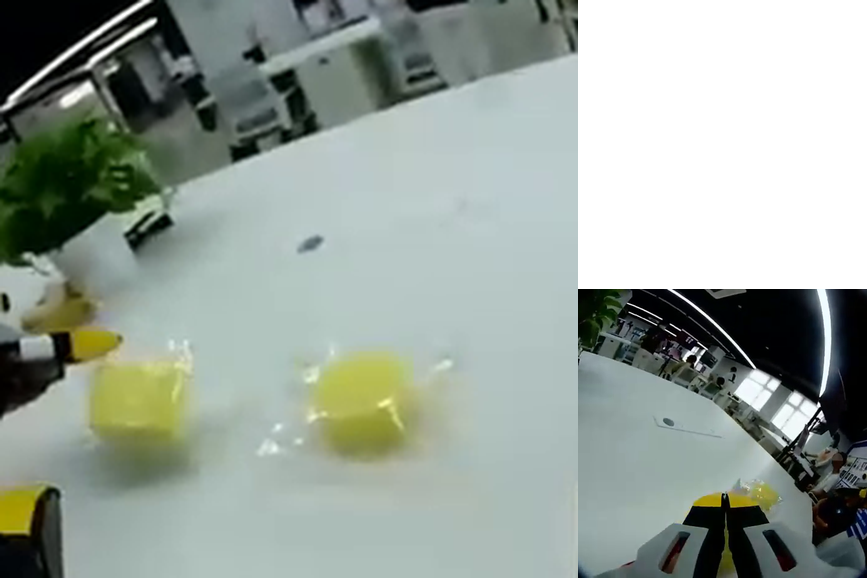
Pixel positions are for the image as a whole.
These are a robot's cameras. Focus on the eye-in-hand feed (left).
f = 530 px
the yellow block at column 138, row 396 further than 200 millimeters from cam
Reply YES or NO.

YES

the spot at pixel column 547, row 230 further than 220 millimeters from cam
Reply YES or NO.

YES

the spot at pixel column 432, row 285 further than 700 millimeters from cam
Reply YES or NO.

NO

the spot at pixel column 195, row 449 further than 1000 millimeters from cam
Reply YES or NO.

NO

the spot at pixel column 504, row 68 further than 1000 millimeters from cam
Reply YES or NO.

YES

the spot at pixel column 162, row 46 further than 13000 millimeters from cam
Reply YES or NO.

NO

